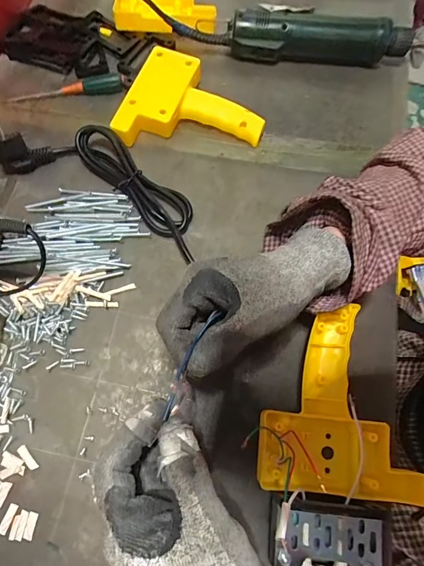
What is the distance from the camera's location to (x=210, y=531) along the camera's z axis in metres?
0.152

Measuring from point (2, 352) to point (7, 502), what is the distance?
0.127 meters

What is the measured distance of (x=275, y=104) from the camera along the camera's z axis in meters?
0.441

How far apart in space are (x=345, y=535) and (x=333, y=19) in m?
0.529

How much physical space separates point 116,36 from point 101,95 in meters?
0.100

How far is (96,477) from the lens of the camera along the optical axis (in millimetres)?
169

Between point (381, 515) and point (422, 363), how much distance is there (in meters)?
0.236

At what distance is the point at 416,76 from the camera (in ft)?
4.774

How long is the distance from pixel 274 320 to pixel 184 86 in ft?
1.065

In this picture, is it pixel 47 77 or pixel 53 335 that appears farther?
pixel 47 77

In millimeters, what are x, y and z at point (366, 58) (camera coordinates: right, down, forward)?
(184, -265, 457)

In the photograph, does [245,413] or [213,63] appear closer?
[245,413]

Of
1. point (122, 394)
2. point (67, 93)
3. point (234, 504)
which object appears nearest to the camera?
point (234, 504)

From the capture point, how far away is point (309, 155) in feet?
1.354

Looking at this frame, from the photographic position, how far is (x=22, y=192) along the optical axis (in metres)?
0.371

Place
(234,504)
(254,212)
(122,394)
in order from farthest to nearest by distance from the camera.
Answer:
(254,212) → (122,394) → (234,504)

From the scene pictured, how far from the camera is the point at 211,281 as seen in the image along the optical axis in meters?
0.225

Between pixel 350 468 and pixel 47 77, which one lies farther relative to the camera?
pixel 47 77

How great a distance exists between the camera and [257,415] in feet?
0.952

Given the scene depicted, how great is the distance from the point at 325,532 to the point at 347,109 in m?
0.440

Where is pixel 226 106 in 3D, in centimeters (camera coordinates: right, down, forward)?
(1.5, -19.7, 41.5)

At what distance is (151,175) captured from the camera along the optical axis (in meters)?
0.378

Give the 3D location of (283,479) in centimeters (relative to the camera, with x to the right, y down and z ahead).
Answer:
(5.7, 15.9, 25.9)
